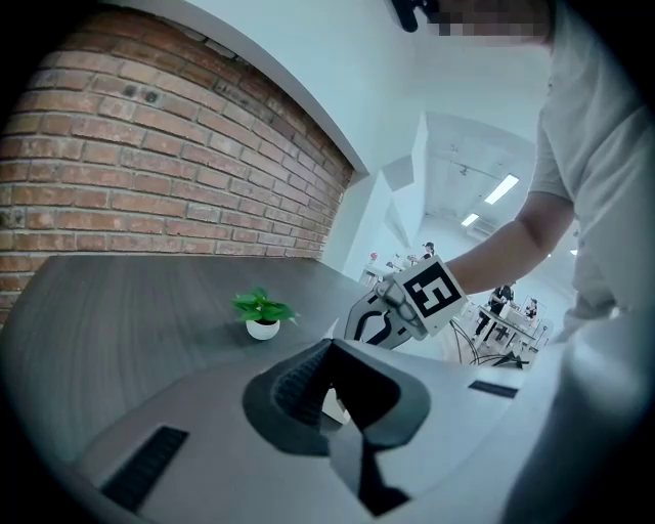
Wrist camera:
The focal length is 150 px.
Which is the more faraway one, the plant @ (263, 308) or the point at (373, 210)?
The point at (373, 210)
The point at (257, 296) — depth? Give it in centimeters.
Approximately 26.1 cm
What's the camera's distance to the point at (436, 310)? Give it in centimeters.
Approximately 15.7 cm
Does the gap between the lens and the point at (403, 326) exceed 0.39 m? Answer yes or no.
No
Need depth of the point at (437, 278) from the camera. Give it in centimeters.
Approximately 15.7 cm
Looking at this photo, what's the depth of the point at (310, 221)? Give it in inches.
Approximately 33.6 in
